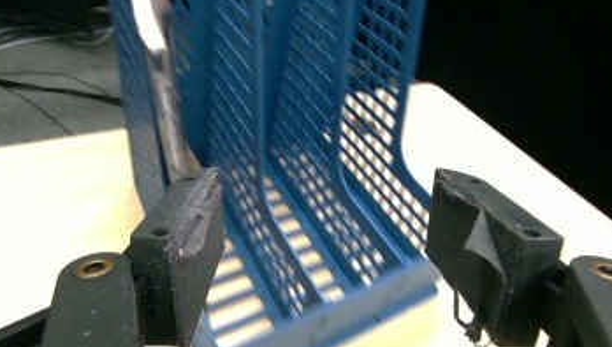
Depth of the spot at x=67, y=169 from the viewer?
Approximately 0.432m.
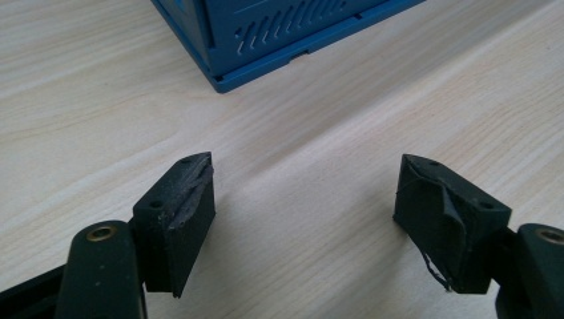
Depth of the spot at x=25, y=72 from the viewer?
Approximately 0.139m.
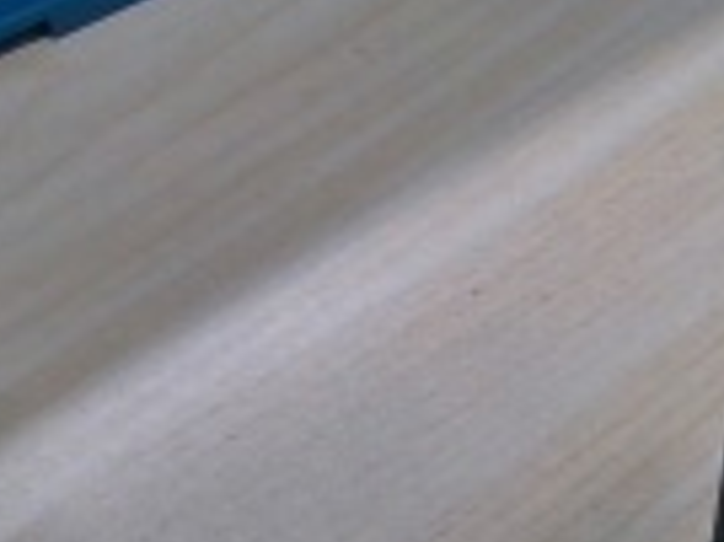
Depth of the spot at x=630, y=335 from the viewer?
Approximately 0.131m.
